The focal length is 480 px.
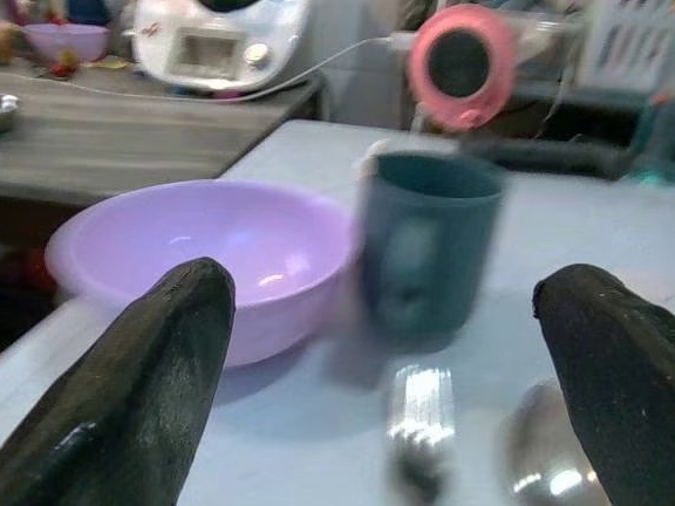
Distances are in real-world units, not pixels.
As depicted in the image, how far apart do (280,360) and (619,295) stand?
195mm

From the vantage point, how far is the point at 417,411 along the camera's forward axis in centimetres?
22.4

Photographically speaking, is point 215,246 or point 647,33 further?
point 647,33

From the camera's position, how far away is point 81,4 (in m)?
0.981

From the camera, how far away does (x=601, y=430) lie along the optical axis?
7.8 cm

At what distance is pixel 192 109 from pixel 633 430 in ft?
2.573

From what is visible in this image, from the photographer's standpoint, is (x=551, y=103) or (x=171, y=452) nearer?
(x=171, y=452)

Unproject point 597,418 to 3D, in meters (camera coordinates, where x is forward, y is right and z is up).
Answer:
(0.079, 0.044, -0.028)

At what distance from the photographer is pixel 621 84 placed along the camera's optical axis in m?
0.606

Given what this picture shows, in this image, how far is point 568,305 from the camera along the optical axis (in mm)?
87

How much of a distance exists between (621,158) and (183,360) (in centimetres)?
60.0

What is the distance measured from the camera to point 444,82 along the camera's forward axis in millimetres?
612

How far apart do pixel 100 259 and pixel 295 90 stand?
25.14 inches

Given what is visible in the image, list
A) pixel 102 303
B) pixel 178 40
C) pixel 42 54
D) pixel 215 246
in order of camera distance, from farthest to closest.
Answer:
pixel 42 54, pixel 178 40, pixel 215 246, pixel 102 303

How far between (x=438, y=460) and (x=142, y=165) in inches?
17.77

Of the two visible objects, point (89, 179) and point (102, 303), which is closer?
point (102, 303)

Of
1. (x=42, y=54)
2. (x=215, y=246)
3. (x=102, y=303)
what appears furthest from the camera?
(x=42, y=54)

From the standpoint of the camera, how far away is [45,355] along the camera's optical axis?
246mm

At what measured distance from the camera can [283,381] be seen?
0.782 feet

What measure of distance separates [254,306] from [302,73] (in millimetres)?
703

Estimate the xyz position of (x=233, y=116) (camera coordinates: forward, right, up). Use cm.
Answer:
(73.3, -15.9, 20.9)

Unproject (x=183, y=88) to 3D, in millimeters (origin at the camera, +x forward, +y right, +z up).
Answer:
(843, -271, 290)

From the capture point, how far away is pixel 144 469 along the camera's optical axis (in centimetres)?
6.4
